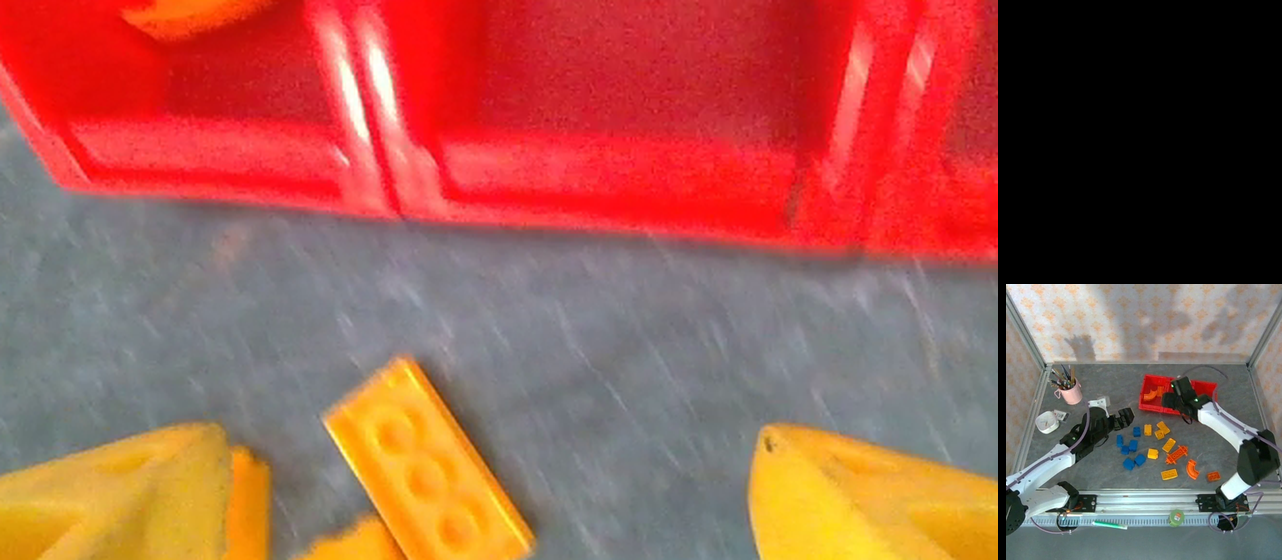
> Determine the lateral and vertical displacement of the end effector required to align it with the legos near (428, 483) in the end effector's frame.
left 1.8 centimeters; down 10.2 centimeters
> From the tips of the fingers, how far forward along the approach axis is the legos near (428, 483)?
roughly 8.8 centimeters
